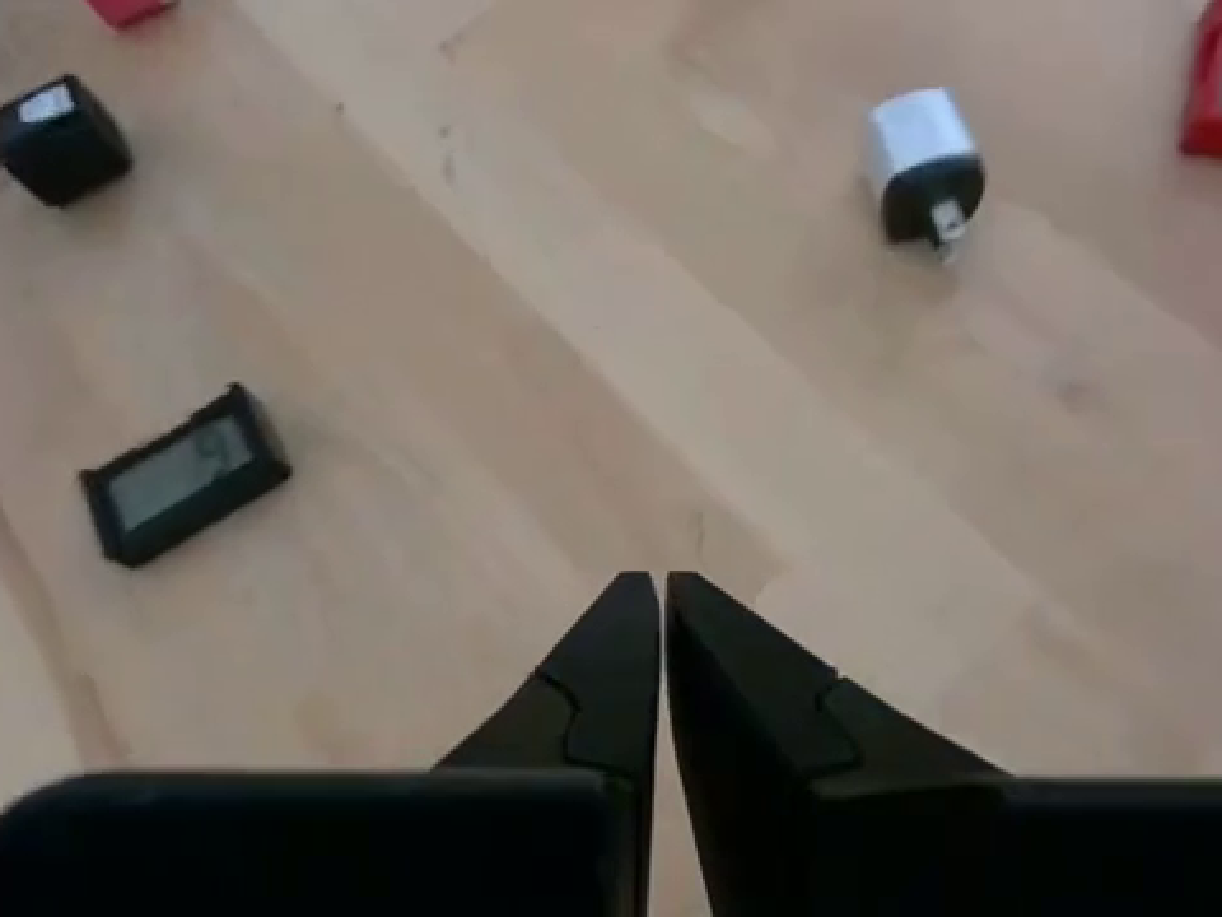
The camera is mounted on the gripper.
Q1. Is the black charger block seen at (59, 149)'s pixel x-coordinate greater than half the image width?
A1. No

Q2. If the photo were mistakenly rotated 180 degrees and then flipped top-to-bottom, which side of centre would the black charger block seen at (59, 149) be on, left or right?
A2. Right

